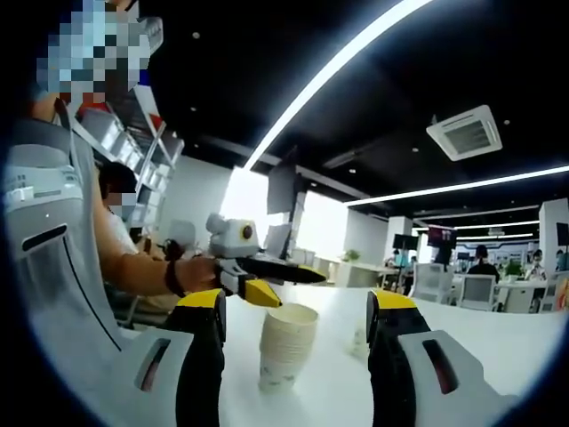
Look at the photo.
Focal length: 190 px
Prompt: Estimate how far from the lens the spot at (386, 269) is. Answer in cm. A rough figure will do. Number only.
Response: 352

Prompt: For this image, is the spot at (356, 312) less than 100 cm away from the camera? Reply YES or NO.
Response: YES.

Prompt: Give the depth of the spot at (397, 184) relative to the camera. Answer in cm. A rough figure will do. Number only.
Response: 417

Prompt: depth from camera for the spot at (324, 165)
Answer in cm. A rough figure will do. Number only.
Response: 438

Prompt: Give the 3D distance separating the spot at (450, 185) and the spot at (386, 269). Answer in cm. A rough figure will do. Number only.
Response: 232

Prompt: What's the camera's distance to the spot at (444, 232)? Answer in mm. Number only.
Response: 2299

